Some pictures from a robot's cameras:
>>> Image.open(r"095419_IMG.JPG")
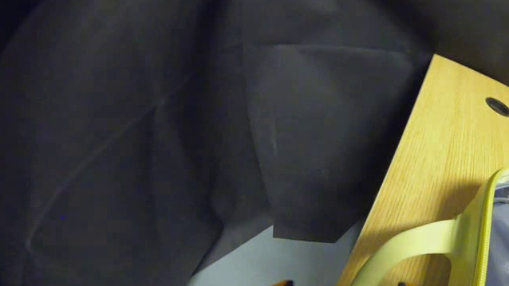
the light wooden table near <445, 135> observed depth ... 24.1 centimeters.
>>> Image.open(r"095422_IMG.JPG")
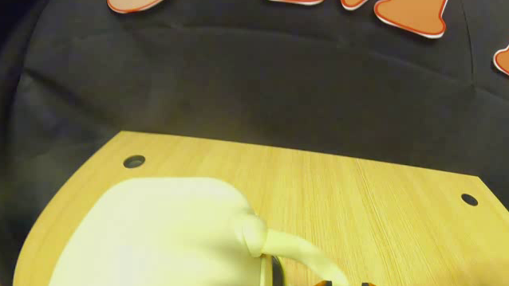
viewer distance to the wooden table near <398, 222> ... 43.5 centimeters.
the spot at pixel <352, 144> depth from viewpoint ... 59.4 centimeters.
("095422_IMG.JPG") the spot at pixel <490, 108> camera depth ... 43.9 centimeters.
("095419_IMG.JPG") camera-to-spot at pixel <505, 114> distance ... 27.3 centimeters.
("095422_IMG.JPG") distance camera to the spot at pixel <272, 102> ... 56.9 centimeters.
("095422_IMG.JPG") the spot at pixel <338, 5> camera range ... 40.3 centimeters.
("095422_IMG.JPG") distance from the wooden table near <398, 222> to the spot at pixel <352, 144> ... 24.8 centimeters.
